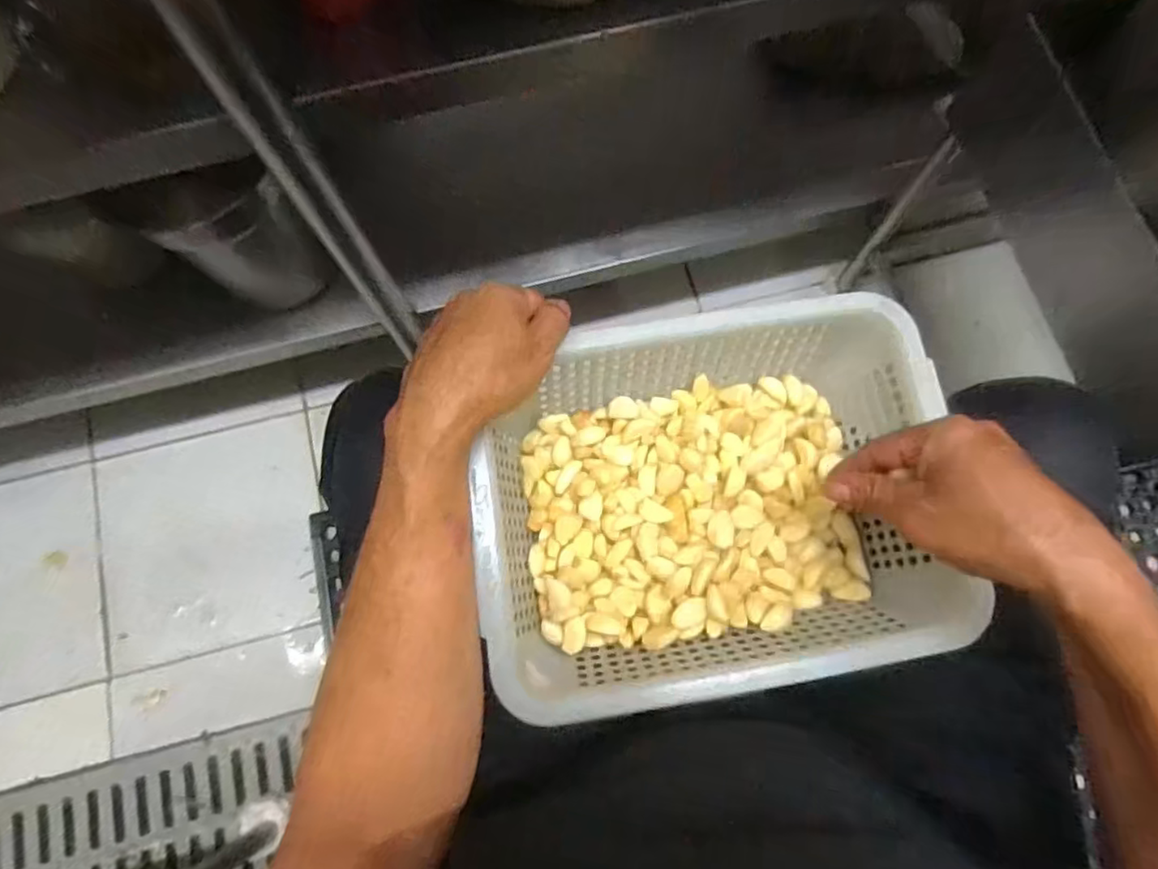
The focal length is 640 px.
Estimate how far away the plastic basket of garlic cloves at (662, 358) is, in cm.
44.2
